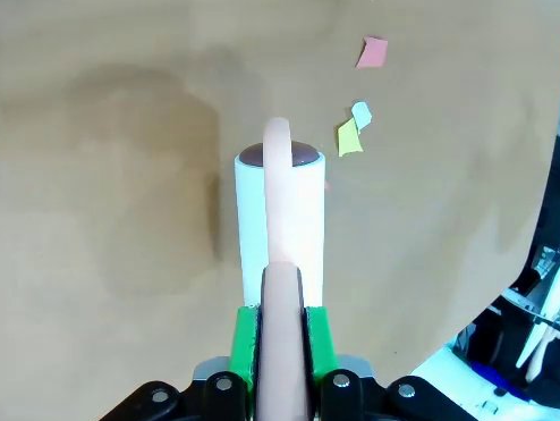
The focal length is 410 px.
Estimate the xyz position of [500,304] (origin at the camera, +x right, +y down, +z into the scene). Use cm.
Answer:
(121.0, 50.9, 199.5)

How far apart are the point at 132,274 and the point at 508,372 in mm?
2326

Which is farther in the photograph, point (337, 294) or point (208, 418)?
point (337, 294)

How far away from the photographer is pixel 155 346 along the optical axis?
25.8 centimetres

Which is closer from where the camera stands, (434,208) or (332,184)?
(332,184)

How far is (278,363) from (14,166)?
0.506 ft

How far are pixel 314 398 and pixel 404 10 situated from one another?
0.293 metres

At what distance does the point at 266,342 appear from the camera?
12.7 centimetres

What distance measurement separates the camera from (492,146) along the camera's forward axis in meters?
0.462

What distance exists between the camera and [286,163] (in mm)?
151

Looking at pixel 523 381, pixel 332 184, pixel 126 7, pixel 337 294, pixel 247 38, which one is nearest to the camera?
pixel 126 7

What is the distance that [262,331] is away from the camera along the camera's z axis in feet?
0.432

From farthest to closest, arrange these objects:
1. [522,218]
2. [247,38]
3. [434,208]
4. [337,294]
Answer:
[522,218] → [434,208] → [337,294] → [247,38]

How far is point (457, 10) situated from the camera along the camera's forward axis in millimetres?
333

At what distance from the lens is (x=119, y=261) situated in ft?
0.731

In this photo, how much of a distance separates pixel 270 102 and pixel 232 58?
3.9 centimetres

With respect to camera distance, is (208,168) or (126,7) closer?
(126,7)

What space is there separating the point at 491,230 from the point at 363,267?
0.293 metres

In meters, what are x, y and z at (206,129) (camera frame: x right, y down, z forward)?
(-0.042, -0.046, 0.230)

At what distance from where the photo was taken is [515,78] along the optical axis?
17.75 inches

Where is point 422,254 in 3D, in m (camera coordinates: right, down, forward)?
(0.157, 0.048, 0.434)

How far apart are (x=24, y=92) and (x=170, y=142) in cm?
8.5

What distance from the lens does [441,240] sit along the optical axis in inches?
17.85
